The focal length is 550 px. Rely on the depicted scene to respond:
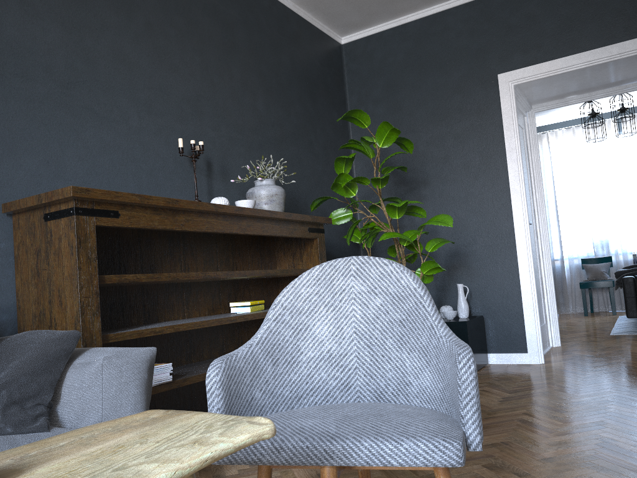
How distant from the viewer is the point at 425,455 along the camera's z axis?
1114 millimetres

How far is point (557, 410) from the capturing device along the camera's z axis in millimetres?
2807

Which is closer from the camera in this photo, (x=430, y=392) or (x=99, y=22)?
(x=430, y=392)

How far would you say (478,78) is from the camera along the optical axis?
449 centimetres

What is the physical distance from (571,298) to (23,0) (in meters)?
7.97

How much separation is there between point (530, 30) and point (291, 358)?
12.5 feet

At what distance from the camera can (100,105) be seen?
2722mm

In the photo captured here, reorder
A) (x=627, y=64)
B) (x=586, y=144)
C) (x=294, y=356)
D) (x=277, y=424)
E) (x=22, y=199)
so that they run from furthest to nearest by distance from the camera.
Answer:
(x=586, y=144) > (x=627, y=64) > (x=22, y=199) > (x=294, y=356) > (x=277, y=424)

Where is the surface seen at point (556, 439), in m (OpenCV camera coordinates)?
(1.01, 0.81, 2.34)

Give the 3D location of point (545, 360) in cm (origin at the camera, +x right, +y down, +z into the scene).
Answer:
(177, 88, 431)

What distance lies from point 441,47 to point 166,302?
3221mm

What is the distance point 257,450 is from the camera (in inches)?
47.9

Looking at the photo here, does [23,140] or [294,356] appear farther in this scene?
[23,140]

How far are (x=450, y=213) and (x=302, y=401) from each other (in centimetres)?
335

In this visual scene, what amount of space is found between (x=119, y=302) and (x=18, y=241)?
560 mm

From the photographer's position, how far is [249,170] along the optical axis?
3375 millimetres

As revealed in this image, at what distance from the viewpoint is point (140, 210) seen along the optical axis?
7.61ft

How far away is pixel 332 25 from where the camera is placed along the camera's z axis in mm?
4866

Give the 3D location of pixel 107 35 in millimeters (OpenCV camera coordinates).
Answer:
(-1072, -1079, 2808)

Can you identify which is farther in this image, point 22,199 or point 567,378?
point 567,378

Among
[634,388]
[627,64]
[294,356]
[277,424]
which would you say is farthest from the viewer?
[627,64]

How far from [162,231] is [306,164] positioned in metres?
1.71

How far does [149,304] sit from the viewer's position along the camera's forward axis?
2.80 meters
